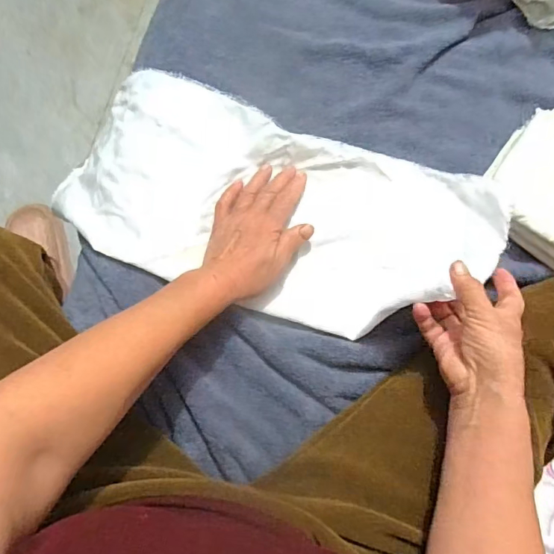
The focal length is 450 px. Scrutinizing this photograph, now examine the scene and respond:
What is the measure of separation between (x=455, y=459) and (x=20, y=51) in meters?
1.108

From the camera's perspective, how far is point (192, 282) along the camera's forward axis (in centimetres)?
41.6

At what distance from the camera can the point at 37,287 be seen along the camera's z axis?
475 mm

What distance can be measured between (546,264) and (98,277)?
496 millimetres

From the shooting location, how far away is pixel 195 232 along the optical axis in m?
0.490

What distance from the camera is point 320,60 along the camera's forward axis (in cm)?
51.9

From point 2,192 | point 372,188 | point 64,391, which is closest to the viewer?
point 64,391

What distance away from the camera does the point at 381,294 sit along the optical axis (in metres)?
0.491

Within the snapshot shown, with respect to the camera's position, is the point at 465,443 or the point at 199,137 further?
the point at 199,137

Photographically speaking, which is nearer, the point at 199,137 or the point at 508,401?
the point at 508,401

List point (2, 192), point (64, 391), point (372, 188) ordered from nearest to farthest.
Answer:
point (64, 391) < point (372, 188) < point (2, 192)

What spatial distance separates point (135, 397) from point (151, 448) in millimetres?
116

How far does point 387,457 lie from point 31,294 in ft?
1.275

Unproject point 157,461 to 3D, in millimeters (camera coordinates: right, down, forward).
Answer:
(-115, 179, 437)

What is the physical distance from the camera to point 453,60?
541mm

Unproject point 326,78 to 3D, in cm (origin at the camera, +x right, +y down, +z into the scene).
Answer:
(5.7, -22.7, 51.8)

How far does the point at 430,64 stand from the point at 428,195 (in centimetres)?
16.4

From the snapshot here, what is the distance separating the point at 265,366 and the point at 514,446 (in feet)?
0.774

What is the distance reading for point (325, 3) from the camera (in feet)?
1.757

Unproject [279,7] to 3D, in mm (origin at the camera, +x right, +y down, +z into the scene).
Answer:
(3, -312, 523)

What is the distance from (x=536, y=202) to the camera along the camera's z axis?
486 millimetres

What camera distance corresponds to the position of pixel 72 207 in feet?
1.692

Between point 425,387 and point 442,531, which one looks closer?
point 442,531
